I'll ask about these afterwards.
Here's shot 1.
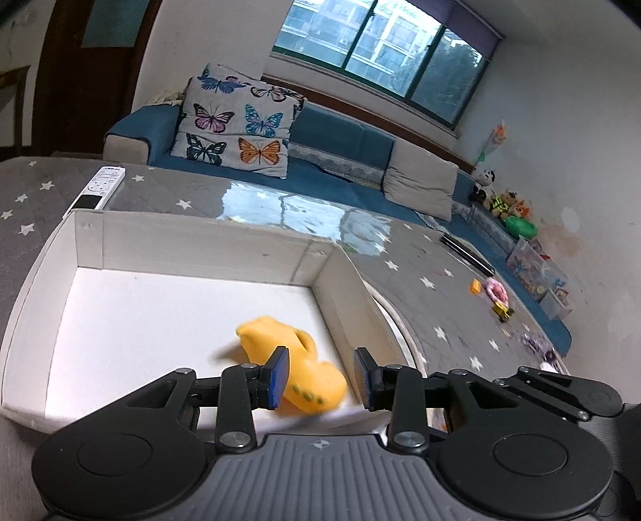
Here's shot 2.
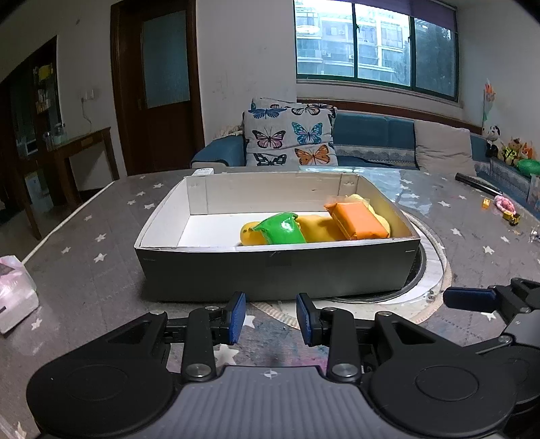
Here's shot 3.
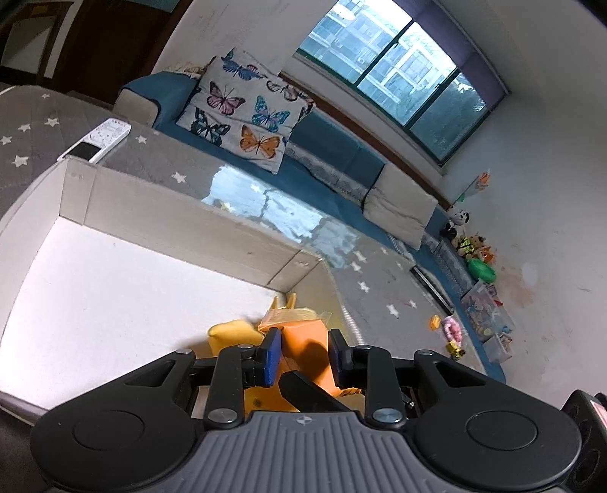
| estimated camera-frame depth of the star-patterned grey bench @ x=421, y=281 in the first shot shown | 482 millimeters |
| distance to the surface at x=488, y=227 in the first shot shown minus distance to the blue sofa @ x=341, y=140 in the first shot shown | 283 millimeters |
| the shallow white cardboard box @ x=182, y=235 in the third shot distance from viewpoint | 244 millimeters |
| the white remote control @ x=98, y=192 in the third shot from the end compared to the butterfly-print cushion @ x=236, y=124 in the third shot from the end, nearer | the white remote control |
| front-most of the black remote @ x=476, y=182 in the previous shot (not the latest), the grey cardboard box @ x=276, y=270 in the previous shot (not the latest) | the grey cardboard box |
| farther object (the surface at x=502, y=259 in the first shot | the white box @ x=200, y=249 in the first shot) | the surface at x=502, y=259 in the first shot |
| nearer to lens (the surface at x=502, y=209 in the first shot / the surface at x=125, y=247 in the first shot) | the surface at x=125, y=247 in the first shot |
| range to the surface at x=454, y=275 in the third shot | 2059 millimeters |
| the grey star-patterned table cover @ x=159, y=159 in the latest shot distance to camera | 361 millimeters |
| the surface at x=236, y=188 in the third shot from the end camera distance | 485 millimeters |
